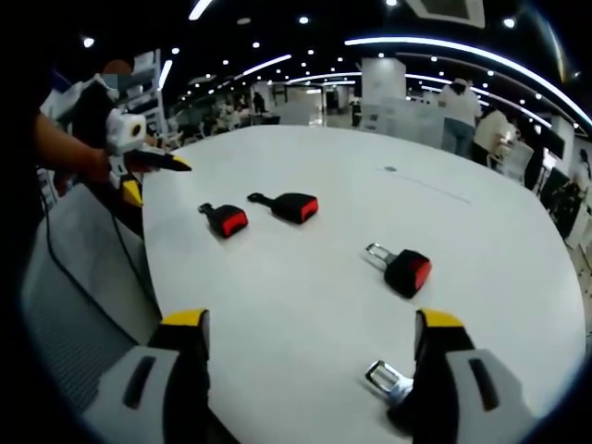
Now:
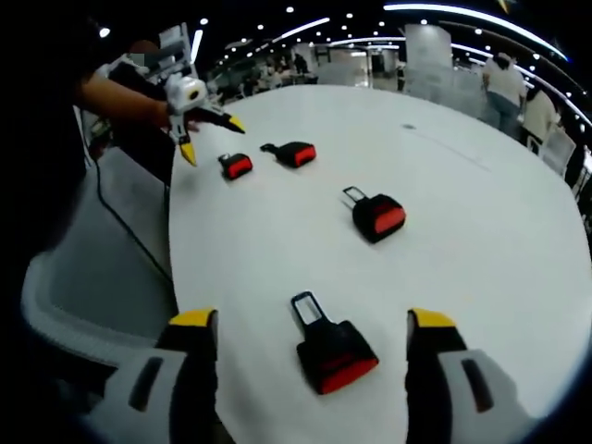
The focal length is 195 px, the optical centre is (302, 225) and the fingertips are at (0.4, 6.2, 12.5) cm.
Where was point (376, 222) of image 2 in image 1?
[416, 279]
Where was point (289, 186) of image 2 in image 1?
[298, 244]
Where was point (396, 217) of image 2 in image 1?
[427, 271]
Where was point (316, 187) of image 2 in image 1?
[329, 244]
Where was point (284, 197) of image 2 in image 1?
[298, 259]
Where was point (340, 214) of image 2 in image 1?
[367, 272]
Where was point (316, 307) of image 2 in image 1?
[392, 375]
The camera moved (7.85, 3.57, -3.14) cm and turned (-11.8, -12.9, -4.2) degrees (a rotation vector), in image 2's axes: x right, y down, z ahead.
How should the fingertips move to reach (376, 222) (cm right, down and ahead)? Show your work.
In image 1: (416, 279)
Lens distortion: too large to triangulate
Depth by eye ≈ 18.5 cm
Right of the camera ≈ 7.5 cm
Down from the camera ≈ -0.3 cm
From the fingertips = (right, down, depth) - fingertips = (7.5, -0.3, 18.5) - (0.4, 6.2, 12.5) = (7.1, -6.5, 6.0) cm
If I closed now, would that point be between the fingertips? no
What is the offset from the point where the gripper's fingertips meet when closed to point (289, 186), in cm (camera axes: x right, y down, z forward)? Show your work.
In image 1: (298, 244)
Lens distortion: small
Corrected for the turn = (298, 244) rotated by (11.8, 12.9, 4.2) degrees = (343, 205)
Disparity in x = 343 - 289 = 54 px
Pixels from centre = 343 - 302 = 41 px
Depth = (focal length · move right - pixels from centre · move ahead) / disparity = (195 · 7.85 - 41 · (-3.14)) / 54 = (1530.75 - (-128.74)) / 54 = 1659.49 / 54 = 30.7 cm
Right of the camera ≈ -2.0 cm
Down from the camera ≈ -6.3 cm
From the fingertips = (right, down, depth) - fingertips = (-2.0, -6.3, 30.7) - (0.4, 6.2, 12.5) = (-2.4, -12.5, 18.2) cm
If I closed now, would that point be between the fingertips? no
